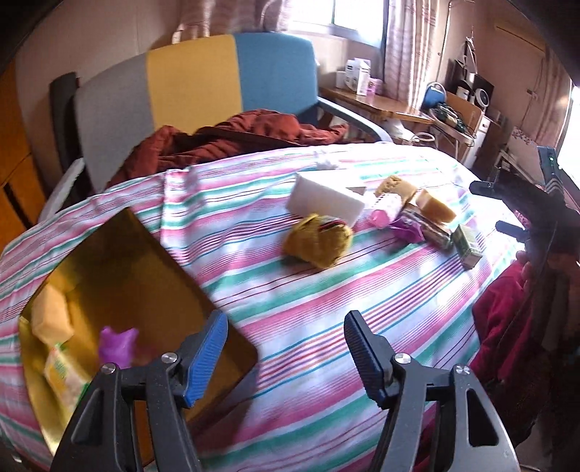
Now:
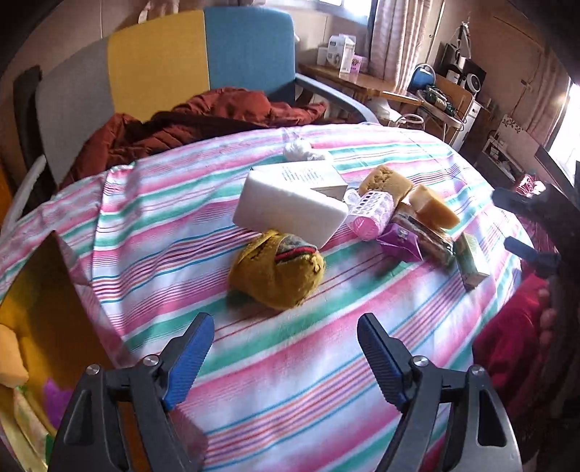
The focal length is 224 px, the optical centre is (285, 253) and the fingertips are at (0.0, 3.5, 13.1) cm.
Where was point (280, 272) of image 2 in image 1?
[323, 236]
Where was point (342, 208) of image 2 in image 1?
[363, 200]
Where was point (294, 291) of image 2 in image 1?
[332, 249]
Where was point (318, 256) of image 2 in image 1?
[347, 227]
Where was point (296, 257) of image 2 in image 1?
[333, 226]
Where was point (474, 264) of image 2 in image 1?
[469, 248]
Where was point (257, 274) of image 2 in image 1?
[307, 238]
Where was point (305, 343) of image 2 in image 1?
[340, 291]
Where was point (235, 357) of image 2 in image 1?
[288, 299]
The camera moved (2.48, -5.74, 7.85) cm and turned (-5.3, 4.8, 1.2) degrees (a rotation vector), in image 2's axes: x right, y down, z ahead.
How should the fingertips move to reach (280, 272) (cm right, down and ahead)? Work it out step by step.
Same point in image 1: (323, 236)
Lens distortion: small
With the camera's turn undone = (323, 236) rotated by (5.3, -4.8, -1.2) degrees = (304, 215)
Shift in y = 215 - 272 = -57 px
Pixels from centre = 215 - 253 = -38 px
Depth = (focal length * move down - pixels from centre * move ahead) / shift = (224 * (-5.74) - (-38) * 7.85) / (-57) = (-1285.76 - (-298.3)) / (-57) = -987.46 / (-57) = 17.3 cm
Right of the camera = (x - centre x) * depth / focal length = (280 - 285) * 17.3 / 224 = -0.4 cm
Down from the camera = (y - centre y) * depth / focal length = (272 - 253) * 17.3 / 224 = 1.5 cm
Offset = (right, down, depth) - fingertips = (-0.4, 1.5, 17.3) - (0.0, 3.5, 13.1) = (-0.4, -2.0, 4.2) cm
Would the fingertips close on that exact spot? no
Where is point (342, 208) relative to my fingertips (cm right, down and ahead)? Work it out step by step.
Same point in image 1: (363, 200)
Lens distortion: too large to triangulate
Depth ~ 20.2 cm
Right of the camera ~ 5.4 cm
Down from the camera ~ -4.2 cm
Offset = (right, down, depth) - fingertips = (5.4, -4.2, 20.2) - (0.0, 3.5, 13.1) = (5.4, -7.7, 7.1) cm
Would the fingertips close on that exact spot? no
